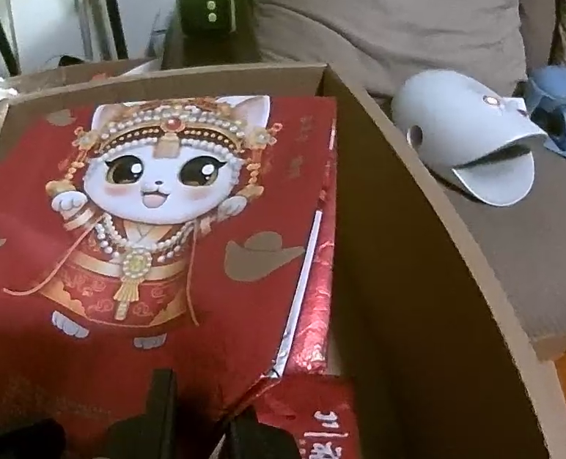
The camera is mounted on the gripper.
Input: Depth reading at the spot at (28, 222)? Reply in plain English.
Output: 15.9 cm.
Input: Guess how far the spot at (40, 309) is from the lens. Reply in plain English.
Output: Depth: 13.6 cm.
Input: How far away from the viewer does the spot at (292, 253) sit? Reply in plain English.
Output: 13.6 cm.
Input: Which is the more faraway one, the spot at (155, 266) or the spot at (356, 89)? Reply in plain English.
Output: The spot at (356, 89), by depth.
Input: farther from camera: the spot at (105, 44) or the spot at (181, 247)? Reply in plain English.
Output: The more distant is the spot at (105, 44).
